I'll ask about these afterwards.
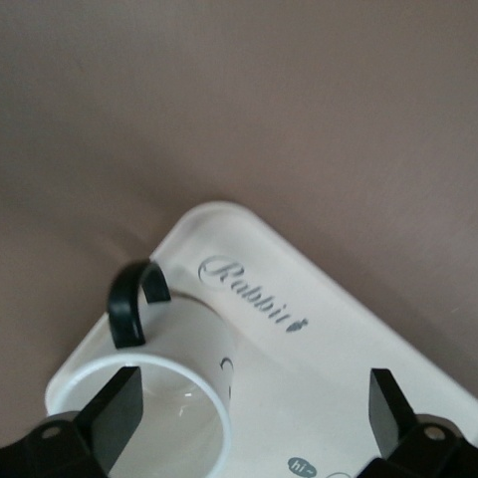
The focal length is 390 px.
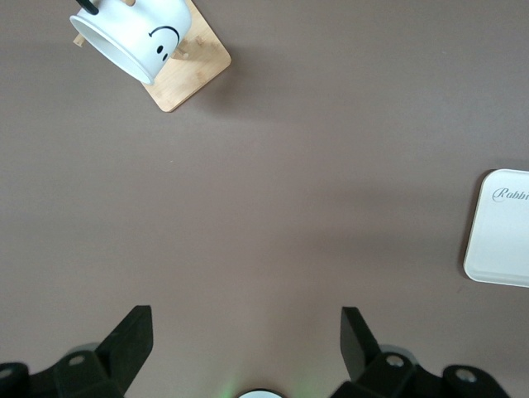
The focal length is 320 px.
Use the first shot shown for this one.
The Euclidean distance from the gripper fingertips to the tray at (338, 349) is 13.3 centimeters.
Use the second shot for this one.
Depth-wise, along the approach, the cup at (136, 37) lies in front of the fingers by 16.6 centimeters.
